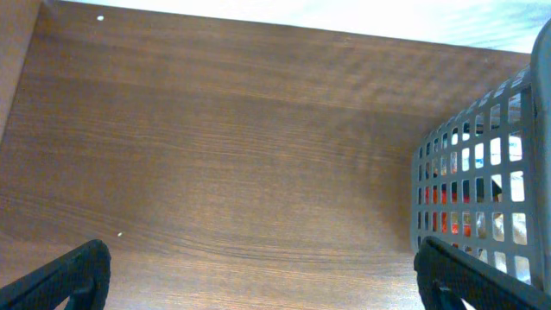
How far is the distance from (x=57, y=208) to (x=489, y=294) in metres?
0.562

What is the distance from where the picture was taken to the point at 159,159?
0.470 m

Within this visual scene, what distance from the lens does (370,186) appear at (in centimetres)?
46.7

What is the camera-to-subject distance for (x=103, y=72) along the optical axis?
499mm

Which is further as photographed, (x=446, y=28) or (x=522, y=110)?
(x=446, y=28)

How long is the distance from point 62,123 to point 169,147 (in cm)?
19.1

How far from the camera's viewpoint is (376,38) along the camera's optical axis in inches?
20.45

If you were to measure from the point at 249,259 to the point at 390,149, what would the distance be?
0.979 ft

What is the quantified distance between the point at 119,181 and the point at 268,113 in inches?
10.72

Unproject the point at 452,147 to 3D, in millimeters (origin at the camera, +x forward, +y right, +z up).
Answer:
(364, 233, 10)

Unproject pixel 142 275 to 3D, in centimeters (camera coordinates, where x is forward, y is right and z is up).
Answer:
(43.5, -20.7, -18.9)

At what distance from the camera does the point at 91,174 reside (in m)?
0.463

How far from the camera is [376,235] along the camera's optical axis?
17.80 inches

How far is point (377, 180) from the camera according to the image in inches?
18.47

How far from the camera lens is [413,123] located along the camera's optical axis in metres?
0.489

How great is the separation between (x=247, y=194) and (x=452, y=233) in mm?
293

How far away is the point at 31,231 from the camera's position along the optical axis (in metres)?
0.444

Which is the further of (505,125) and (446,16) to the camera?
(446,16)

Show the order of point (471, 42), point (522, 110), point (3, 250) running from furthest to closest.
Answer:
1. point (471, 42)
2. point (3, 250)
3. point (522, 110)

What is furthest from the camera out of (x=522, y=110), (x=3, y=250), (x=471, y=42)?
(x=471, y=42)

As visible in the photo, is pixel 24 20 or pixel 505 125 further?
pixel 24 20

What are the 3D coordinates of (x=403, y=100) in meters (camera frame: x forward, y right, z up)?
(0.497, 0.228, 0.097)

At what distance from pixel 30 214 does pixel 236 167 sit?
33.8 cm
